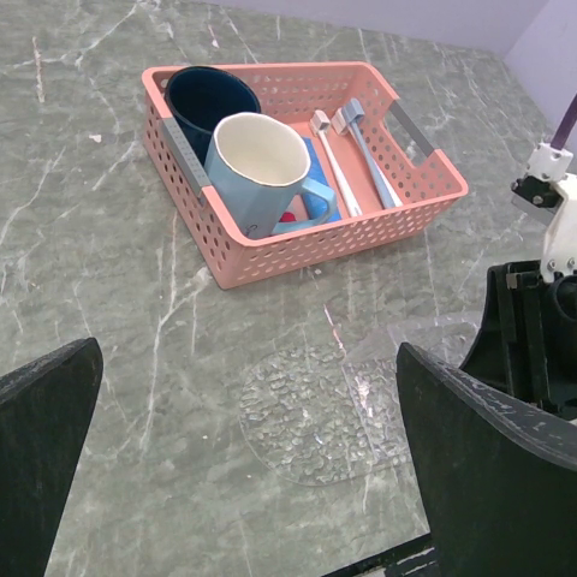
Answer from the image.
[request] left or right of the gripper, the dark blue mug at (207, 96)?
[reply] left
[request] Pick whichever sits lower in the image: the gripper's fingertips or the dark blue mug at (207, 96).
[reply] the gripper's fingertips
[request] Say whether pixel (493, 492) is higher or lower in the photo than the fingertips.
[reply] lower
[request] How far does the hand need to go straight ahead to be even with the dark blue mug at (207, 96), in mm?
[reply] 387
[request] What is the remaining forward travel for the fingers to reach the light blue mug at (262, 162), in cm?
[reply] 29.3
